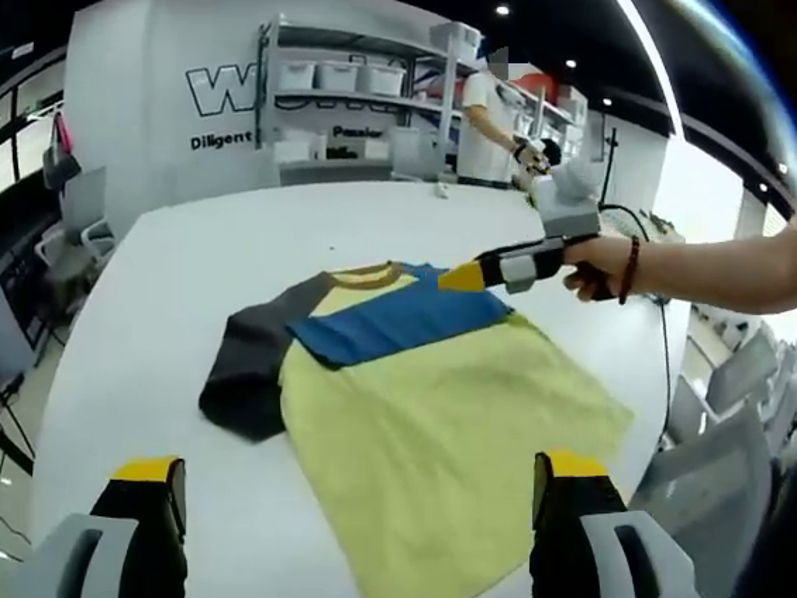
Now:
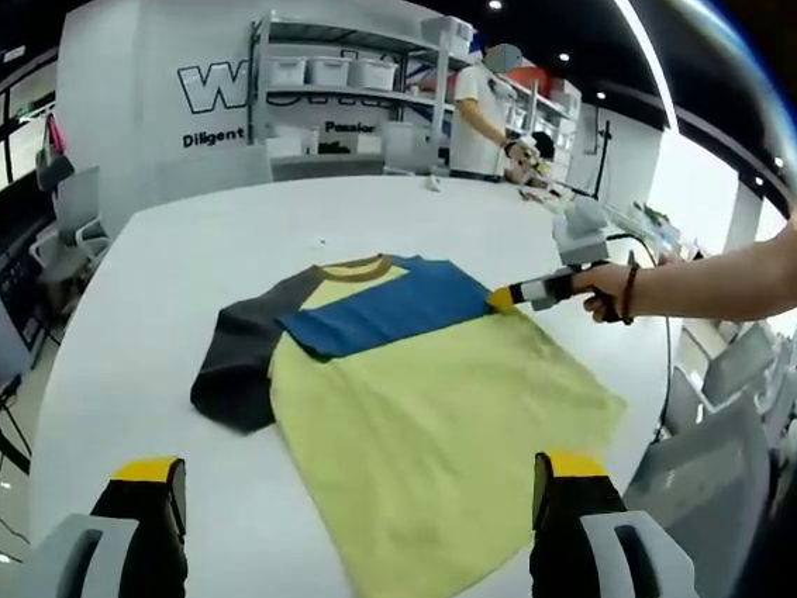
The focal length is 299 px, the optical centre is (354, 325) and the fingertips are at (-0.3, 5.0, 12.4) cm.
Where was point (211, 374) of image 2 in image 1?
[220, 382]
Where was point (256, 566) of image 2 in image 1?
[264, 573]
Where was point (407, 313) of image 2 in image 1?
[417, 321]
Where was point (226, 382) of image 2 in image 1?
[235, 389]
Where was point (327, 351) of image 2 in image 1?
[338, 359]
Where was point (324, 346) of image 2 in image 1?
[335, 355]
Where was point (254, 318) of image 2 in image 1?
[263, 325]
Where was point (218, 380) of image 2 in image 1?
[227, 387]
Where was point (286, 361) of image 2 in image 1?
[296, 368]
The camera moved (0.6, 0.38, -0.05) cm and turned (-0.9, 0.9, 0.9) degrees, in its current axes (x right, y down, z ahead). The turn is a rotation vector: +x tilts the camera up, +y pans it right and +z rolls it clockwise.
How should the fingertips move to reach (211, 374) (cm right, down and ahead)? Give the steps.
In image 1: (220, 382)
Lens distortion: small
Corrected for the turn = (220, 382) rotated by (0.9, -0.9, -0.9) degrees = (216, 380)
Parallax in y = 380 - 374 = 6 px, too small to triangulate
Estimated depth ≈ 24.8 cm
Right of the camera ≈ -13.0 cm
Down from the camera ≈ 4.5 cm
From the fingertips = (right, down, depth) - fingertips = (-13.0, 4.5, 24.8) - (-0.3, 5.0, 12.4) = (-12.7, -0.5, 12.4) cm
Would the fingertips close on that exact spot? no
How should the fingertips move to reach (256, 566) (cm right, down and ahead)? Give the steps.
In image 1: (264, 573)
Lens distortion: too large to triangulate
Estimated depth ≈ 14.7 cm
Right of the camera ≈ -6.7 cm
Down from the camera ≈ 16.5 cm
From the fingertips = (right, down, depth) - fingertips = (-6.7, 16.5, 14.7) - (-0.3, 5.0, 12.4) = (-6.4, 11.5, 2.3) cm
Would the fingertips close on that exact spot? no
